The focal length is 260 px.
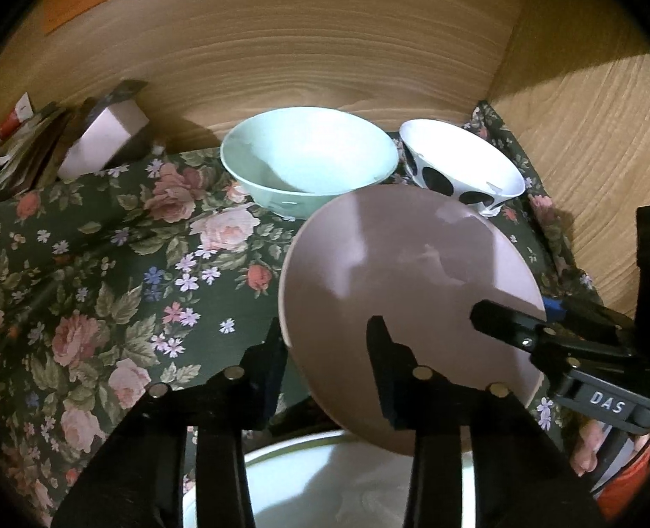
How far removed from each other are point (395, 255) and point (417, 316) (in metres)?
0.04

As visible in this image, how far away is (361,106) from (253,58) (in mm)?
135

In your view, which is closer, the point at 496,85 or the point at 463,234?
the point at 463,234

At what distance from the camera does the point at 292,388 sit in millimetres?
137

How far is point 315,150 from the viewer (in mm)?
244

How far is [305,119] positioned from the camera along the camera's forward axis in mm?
233

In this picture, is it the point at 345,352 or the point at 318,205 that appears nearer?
the point at 345,352

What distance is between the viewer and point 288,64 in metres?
0.19

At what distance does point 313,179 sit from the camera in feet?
0.78

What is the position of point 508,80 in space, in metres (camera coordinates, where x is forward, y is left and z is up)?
(0.218, -0.249, 0.248)

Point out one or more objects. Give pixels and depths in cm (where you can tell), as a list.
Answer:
- mint green bowl [307, 154]: 24.5 cm
- pale green plate [329, 485]
- pale pink bowl [396, 281]: 16.9 cm

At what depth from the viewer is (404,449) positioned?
0.08 m

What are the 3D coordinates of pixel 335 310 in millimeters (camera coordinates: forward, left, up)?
(144, -6, -26)

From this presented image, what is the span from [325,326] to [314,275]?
0.03 metres

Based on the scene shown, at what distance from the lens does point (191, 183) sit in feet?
0.61

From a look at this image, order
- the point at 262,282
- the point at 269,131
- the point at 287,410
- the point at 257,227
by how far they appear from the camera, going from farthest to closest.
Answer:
the point at 269,131
the point at 257,227
the point at 262,282
the point at 287,410

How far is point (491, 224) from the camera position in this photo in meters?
0.15

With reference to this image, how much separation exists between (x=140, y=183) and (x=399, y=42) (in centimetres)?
27.8
